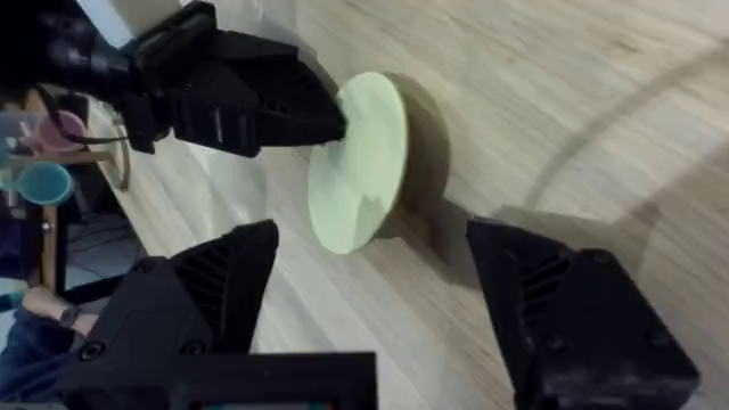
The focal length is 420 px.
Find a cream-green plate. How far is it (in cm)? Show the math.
Position in the image: (355, 164)
Opposite edges: (340, 253), (376, 73)
Size in the image = √((376 - 340)² + (253 - 73)²) = 184 px
Actual size ≈ 11.3 cm
Depth = focal length × actual size / size in the image = 420 × 11.3 / 184 = 25.8 cm
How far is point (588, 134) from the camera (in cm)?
19.1
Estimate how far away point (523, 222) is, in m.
0.218
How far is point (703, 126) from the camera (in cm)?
16.3
